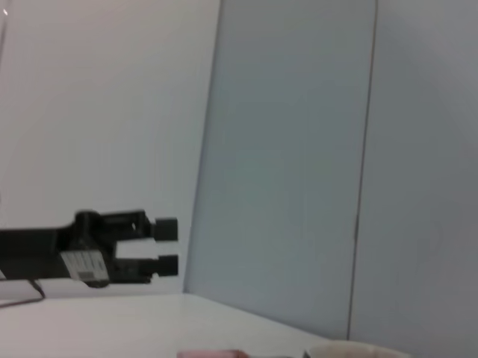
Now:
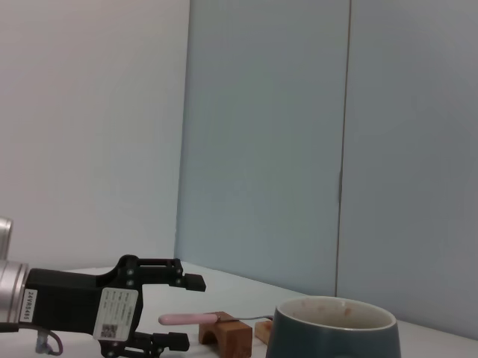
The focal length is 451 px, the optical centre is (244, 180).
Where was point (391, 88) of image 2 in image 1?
[410, 134]
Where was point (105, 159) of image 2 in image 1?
[122, 186]
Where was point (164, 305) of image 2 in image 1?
[176, 338]
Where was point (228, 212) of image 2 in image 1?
[241, 245]
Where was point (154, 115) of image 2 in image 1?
[173, 146]
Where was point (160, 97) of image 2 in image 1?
[179, 128]
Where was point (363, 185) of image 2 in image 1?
[379, 227]
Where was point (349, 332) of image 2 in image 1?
out of view
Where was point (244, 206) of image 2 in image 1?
[257, 240]
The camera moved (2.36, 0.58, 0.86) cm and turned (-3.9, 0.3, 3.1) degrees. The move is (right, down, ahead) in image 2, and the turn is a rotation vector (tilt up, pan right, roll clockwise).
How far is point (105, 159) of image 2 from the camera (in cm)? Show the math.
Match in image 1: (122, 186)
Lens distortion: small
Corrected for the turn = (122, 186) rotated by (3.9, -0.3, -3.1) degrees = (119, 162)
Shift in x = 119 - 105 = 14 px
Pixels from centre = 119 - 244 = -125 px
Depth = (focal length * move right - pixels from centre * move ahead) / shift = (451 * 2.36 - (-125) * 0.86) / 14 = (1064.36 - (-107.5)) / 14 = 1171.86 / 14 = 83.7 cm
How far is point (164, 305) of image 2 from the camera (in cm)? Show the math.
Match in image 1: (176, 338)
Lens distortion: small
Corrected for the turn = (176, 338) rotated by (3.9, -0.3, -3.1) degrees = (183, 308)
Shift in x = 183 - 164 = 19 px
Pixels from centre = 183 - 244 = -61 px
Depth = (focal length * move right - pixels from centre * move ahead) / shift = (451 * 2.36 - (-61) * 0.86) / 19 = (1064.36 - (-52.46)) / 19 = 1116.82 / 19 = 58.8 cm
